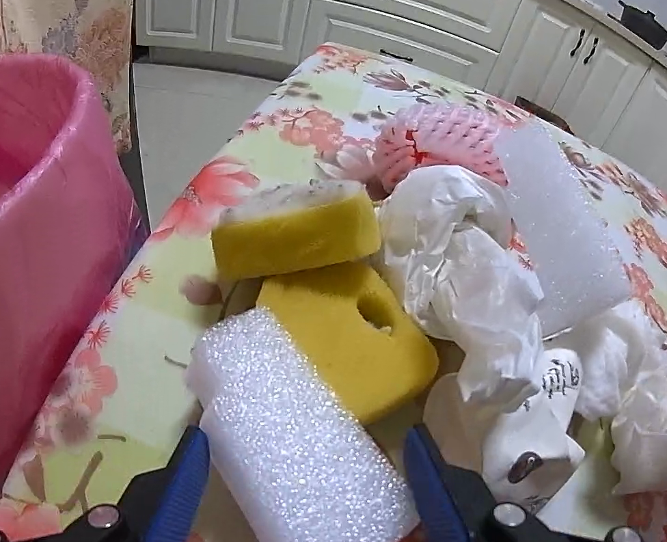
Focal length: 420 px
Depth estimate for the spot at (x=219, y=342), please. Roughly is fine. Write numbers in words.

twelve centimetres

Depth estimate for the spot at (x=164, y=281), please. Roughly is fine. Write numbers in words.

nineteen centimetres

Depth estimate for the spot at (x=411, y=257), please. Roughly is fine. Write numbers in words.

seventeen centimetres

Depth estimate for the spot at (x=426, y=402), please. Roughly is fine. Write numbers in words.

sixteen centimetres

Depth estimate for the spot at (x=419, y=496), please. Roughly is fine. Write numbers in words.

ten centimetres

